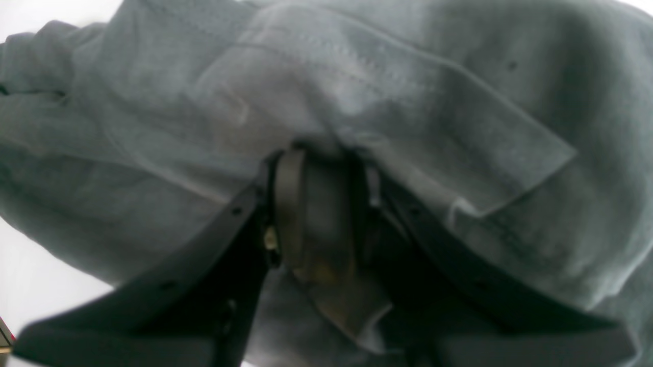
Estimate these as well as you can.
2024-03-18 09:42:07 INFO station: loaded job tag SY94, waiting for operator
please estimate depth for point (179,258) approx. 64 millimetres
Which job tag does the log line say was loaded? The log line says job tag SY94 was loaded.
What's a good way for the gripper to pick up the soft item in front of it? Pinch a raised fold and lift gently.
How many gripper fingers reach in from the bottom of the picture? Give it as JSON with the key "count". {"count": 2}
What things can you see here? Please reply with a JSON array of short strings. ["crumpled grey fabric", "dark gripper fingers", "white surface"]
